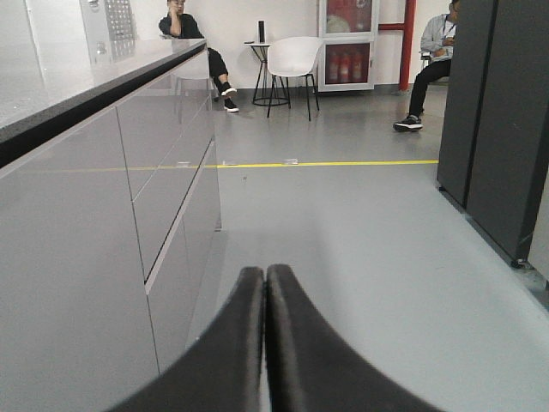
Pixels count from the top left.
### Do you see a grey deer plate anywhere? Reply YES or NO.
NO.

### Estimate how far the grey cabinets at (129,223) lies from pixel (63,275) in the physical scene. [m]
It's about 0.25 metres.

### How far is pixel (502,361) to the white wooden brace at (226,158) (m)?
I don't see the white wooden brace anywhere in the frame.

